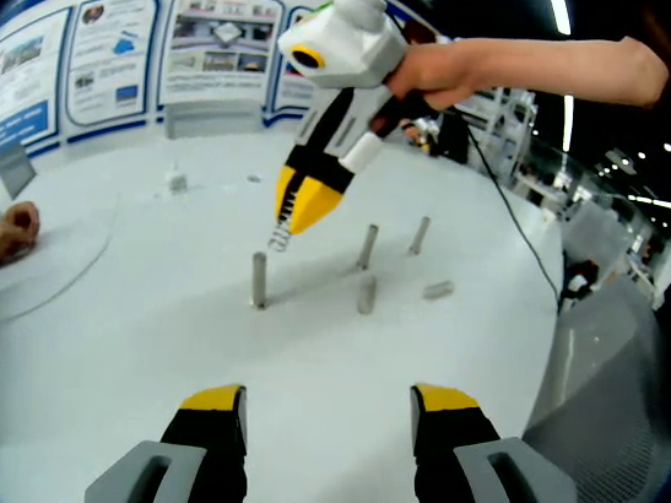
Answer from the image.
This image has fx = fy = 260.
Please tell me the depth of pixel (x=341, y=383) as seen from the camera. -> The range from the camera to pixel (x=341, y=383) is 0.187 m.
What's the depth of pixel (x=299, y=84) in this frame? -> Pixel (x=299, y=84) appears at a camera distance of 2.041 m.
Depth to pixel (x=476, y=174), please. -> Pixel (x=476, y=174) sits 1.451 m from the camera.
Would you say pixel (x=275, y=296) lies more than 0.13 m from where the camera is? (Y/N) -> Y
